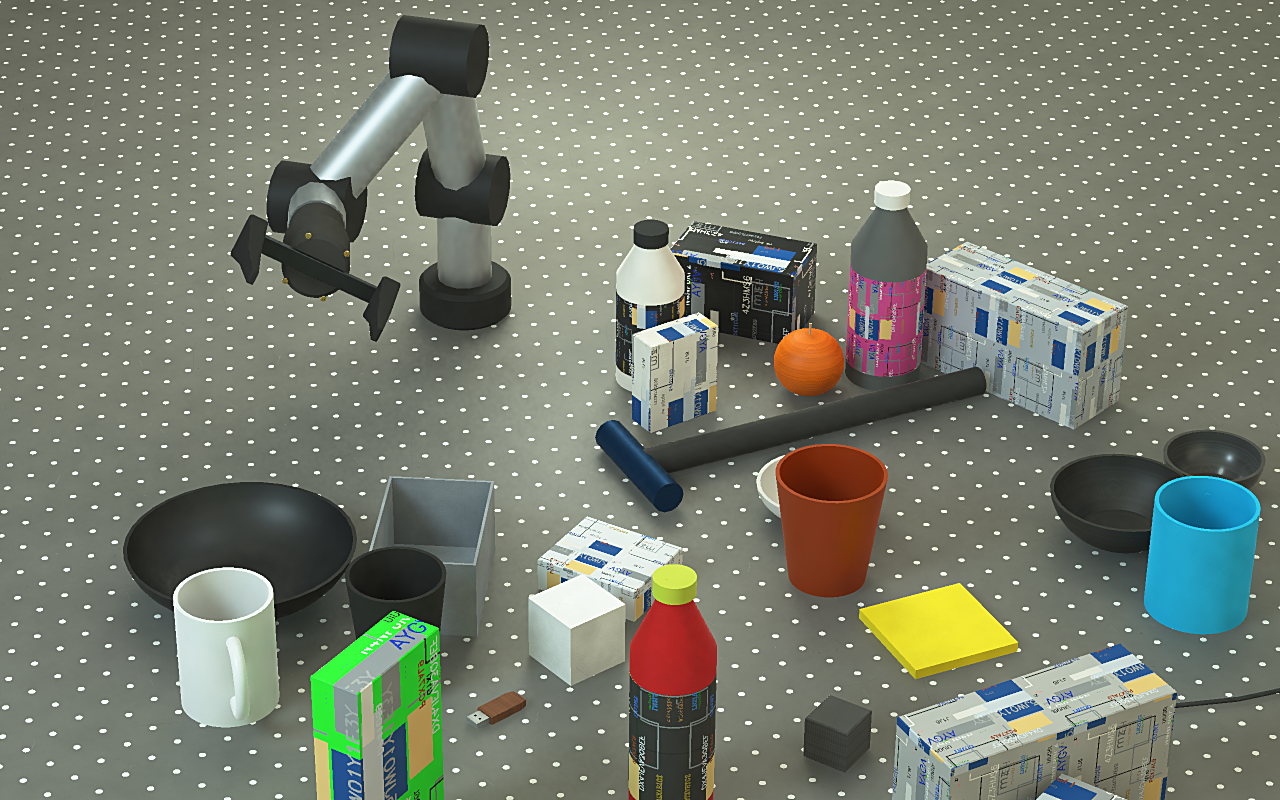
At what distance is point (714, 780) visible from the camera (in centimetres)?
223.6

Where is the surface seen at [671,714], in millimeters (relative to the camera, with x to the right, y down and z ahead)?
(21, 214, 2138)

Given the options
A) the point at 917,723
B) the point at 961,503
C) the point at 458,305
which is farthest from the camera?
the point at 458,305

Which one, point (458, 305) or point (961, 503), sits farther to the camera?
point (458, 305)

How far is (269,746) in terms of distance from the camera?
7.433 feet

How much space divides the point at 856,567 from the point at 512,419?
1.250 ft

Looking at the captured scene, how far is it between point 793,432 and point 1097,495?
0.259 meters

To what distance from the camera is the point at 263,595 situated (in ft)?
7.524

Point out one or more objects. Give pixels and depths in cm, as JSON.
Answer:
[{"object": "tile", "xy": [938, 630], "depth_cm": 238.5}, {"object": "cube", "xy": [576, 629], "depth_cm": 231.2}]

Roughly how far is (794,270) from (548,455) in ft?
0.974

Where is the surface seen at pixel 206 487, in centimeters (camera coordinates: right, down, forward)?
(-34.3, 6.9, 248.6)

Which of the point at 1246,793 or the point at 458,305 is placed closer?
the point at 1246,793

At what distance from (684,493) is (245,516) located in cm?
35.7

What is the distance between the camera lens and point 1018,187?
10.016 ft

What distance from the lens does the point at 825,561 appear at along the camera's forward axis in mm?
2415

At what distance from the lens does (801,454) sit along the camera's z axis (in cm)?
244.6

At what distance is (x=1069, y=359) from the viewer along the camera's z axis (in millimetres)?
2631

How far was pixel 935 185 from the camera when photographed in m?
3.055
